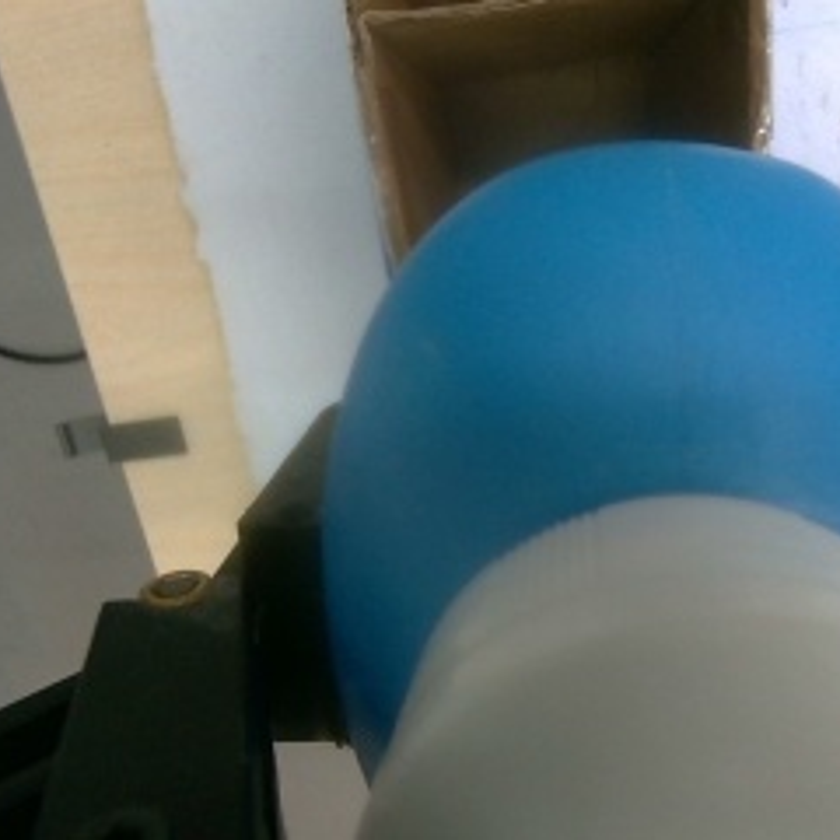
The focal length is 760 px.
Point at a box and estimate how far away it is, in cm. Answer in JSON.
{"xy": [596, 68], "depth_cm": 32.8}
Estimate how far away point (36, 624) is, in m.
1.187
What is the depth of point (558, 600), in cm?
6.4
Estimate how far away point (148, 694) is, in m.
0.069
